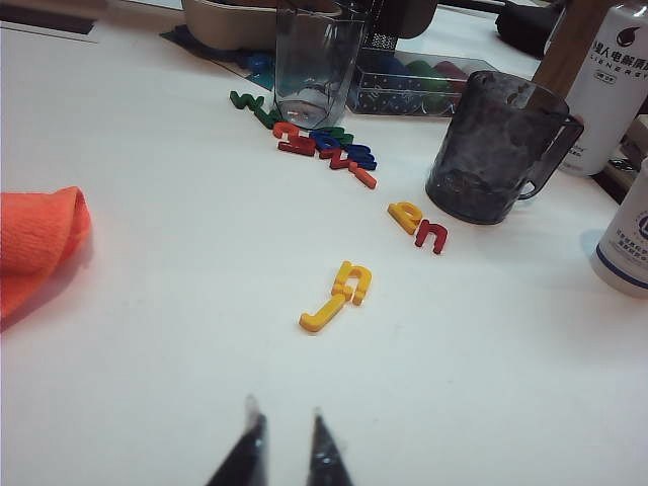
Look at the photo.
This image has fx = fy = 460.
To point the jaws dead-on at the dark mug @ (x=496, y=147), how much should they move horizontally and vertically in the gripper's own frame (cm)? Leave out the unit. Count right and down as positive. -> 12.3, 3.4
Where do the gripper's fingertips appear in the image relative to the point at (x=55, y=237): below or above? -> below
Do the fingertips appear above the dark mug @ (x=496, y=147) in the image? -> no
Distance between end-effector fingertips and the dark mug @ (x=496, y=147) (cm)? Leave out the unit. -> 28.9
